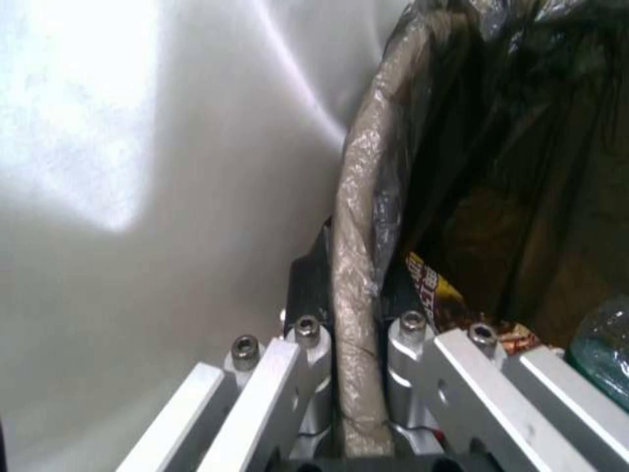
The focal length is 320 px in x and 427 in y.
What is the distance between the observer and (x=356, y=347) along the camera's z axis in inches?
3.80

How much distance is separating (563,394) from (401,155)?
2.87 inches

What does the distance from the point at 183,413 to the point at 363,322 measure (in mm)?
53

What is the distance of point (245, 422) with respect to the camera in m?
0.070

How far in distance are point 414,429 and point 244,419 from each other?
0.055 metres

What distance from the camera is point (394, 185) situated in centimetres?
11.5

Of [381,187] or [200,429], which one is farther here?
[381,187]

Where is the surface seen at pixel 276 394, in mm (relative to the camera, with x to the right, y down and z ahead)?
(-9, 28, 75)

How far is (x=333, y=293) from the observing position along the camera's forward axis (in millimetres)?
105

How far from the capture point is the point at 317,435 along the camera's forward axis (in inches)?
3.87

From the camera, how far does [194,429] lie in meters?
0.073

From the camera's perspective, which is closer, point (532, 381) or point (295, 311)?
point (532, 381)

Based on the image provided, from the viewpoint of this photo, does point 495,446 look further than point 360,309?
No

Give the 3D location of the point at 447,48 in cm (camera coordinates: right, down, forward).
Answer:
(5.7, -6.1, 13.7)

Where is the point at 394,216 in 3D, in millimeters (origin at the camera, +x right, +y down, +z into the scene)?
(29, -6, 116)

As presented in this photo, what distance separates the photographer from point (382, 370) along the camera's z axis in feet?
0.329

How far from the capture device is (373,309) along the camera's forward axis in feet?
0.331

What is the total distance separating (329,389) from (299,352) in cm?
1.8

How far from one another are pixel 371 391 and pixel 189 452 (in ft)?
0.163

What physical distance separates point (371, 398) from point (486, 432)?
0.106 feet

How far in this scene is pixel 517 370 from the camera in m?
0.081
